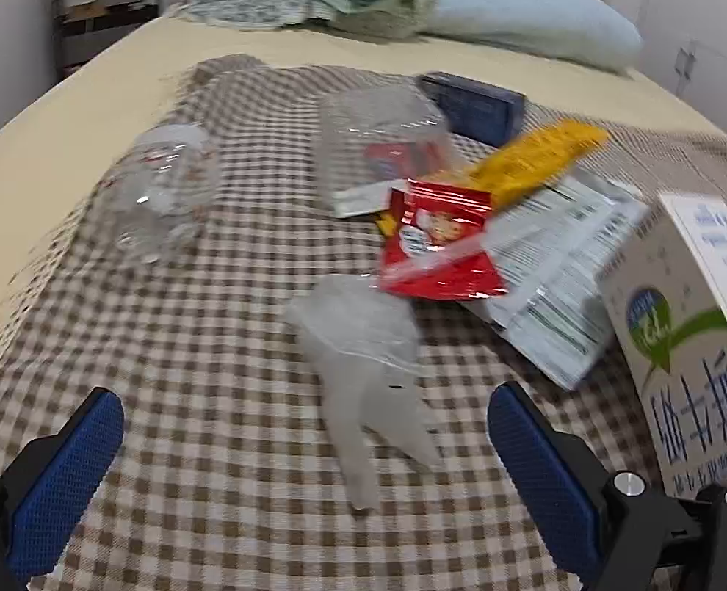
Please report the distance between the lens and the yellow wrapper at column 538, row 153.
33.1 centimetres.
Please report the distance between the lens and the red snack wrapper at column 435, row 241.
26.2 centimetres.
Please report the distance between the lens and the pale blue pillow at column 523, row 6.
103.5 centimetres.
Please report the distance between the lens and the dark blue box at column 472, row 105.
46.8 centimetres.
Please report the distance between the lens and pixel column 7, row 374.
17.6 centimetres.
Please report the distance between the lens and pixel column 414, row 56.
82.4 centimetres.
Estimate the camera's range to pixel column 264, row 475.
17.5 centimetres.
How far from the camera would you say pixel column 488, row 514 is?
17.5 centimetres.
